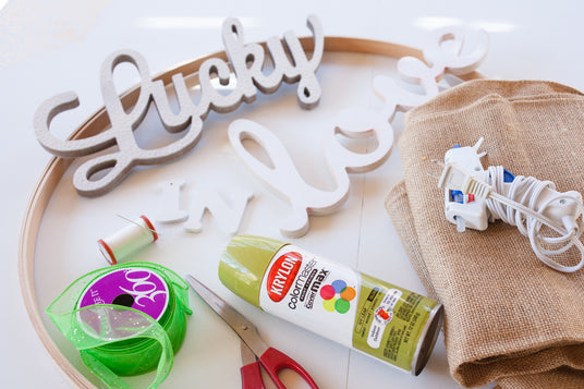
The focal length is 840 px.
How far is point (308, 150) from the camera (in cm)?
85.7
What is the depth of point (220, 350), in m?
0.707
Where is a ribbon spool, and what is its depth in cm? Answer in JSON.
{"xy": [125, 323], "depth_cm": 65.7}
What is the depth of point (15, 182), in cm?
83.8
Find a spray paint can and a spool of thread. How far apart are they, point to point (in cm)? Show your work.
Spray paint can: at (333, 301), depth: about 68.5 cm
Spool of thread: at (128, 240), depth: about 75.4 cm
Gap across the image: about 19.0 cm
Depth gap = 75.4 - 68.5 = 6.9 cm
Total distance = sqrt(gap across the image^2 + depth gap^2) = sqrt(19.0^2 + 6.9^2) = 20.2 cm
